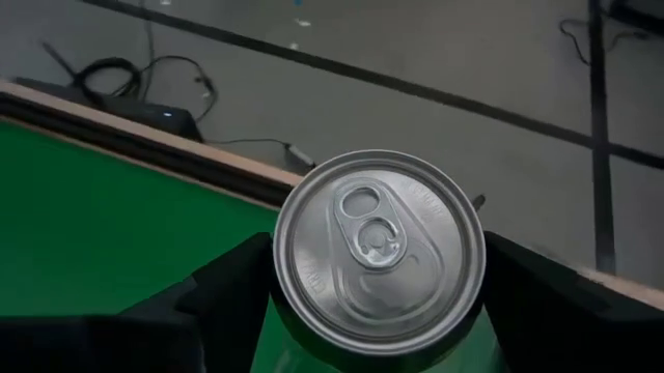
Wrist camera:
In a straight line, how far is the green soda can located at (379, 249) from the fingertips in cm? Return JSON. Answer: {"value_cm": 2.5}
